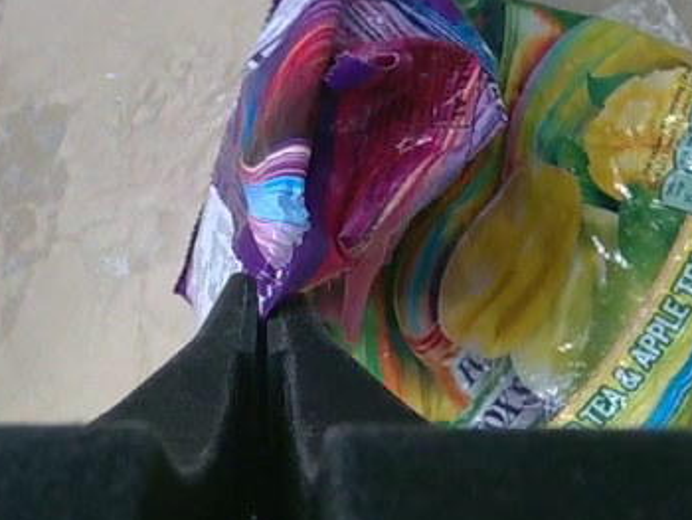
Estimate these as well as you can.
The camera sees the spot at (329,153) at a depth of 0.134 metres.
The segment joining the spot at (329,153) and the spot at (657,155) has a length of 0.081 metres.
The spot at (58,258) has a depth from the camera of 0.346 metres.
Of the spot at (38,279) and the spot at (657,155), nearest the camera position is the spot at (657,155).
